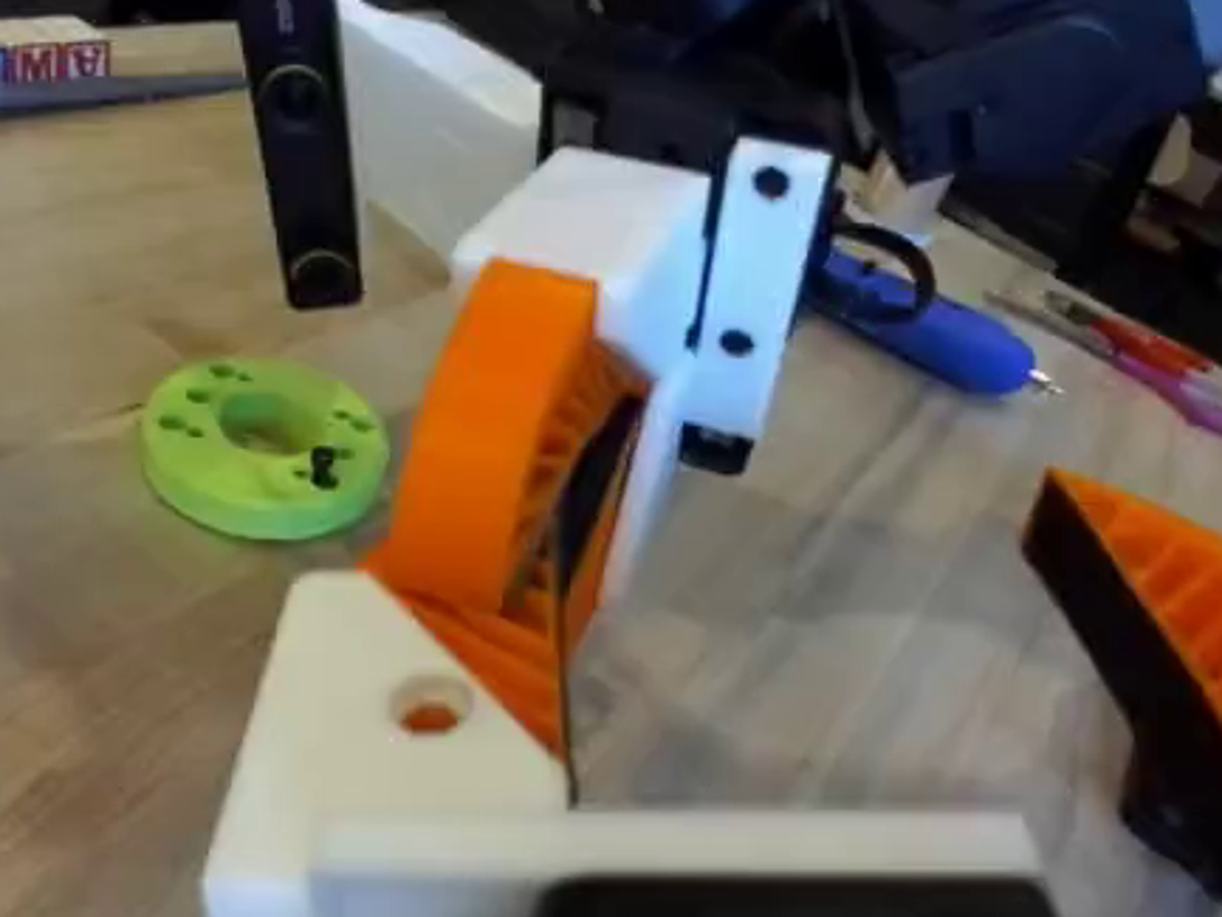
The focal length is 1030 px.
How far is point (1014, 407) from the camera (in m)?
0.657
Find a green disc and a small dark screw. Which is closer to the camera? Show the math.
Green disc: pixel (266, 438), depth ≈ 40.3 cm
Small dark screw: pixel (774, 181), depth ≈ 20.5 cm
Comparison: 20.5 < 40.3
Closer to the camera: small dark screw
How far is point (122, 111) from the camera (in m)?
0.581
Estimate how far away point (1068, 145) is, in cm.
27.9
